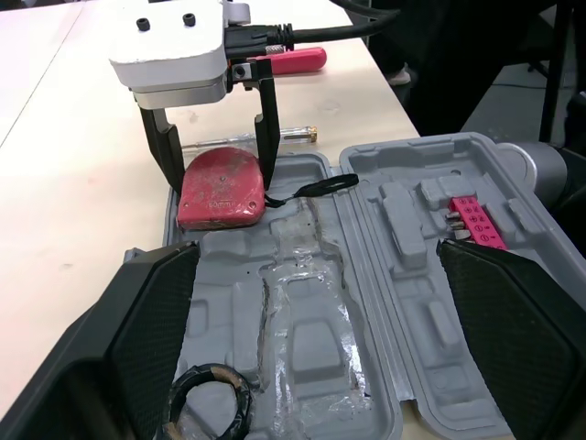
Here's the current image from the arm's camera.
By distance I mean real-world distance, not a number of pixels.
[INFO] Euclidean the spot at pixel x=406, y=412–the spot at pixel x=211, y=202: 0.165 m
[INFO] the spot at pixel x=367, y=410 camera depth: 0.176 m
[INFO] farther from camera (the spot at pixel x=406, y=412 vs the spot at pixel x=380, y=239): The spot at pixel x=380, y=239
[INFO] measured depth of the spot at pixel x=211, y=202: 0.237 m
